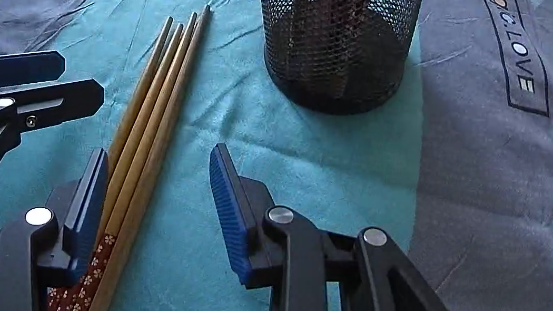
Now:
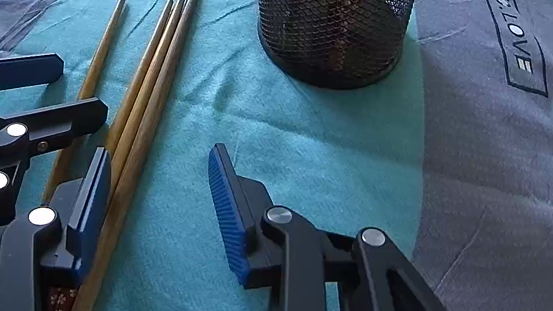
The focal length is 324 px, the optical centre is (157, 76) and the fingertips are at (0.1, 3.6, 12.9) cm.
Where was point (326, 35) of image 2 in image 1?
[328, 62]
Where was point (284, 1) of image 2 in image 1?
[288, 32]
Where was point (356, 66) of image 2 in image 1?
[357, 92]
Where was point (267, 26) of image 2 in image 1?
[272, 54]
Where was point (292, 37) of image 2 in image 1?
[295, 65]
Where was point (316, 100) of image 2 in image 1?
[317, 126]
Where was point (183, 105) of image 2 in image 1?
[191, 130]
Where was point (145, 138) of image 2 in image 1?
[155, 162]
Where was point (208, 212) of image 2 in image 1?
[213, 232]
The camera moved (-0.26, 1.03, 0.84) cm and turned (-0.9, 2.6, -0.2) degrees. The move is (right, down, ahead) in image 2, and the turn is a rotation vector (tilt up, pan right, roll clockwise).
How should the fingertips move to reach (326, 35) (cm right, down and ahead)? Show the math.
In image 1: (328, 62)
Lens distortion: too large to triangulate
Estimated depth ≈ 11.5 cm
Right of the camera ≈ 6.7 cm
Down from the camera ≈ -1.6 cm
From the fingertips = (right, down, depth) - fingertips = (6.7, -1.6, 11.5) - (0.1, 3.6, 12.9) = (6.6, -5.2, -1.4) cm
Between the fingers? no
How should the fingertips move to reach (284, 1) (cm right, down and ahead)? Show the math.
In image 1: (288, 32)
Lens distortion: too large to triangulate
Estimated depth ≈ 12.0 cm
Right of the camera ≈ 5.1 cm
Down from the camera ≈ -3.0 cm
From the fingertips = (right, down, depth) - fingertips = (5.1, -3.0, 12.0) - (0.1, 3.6, 12.9) = (5.0, -6.6, -0.9) cm
Between the fingers? no
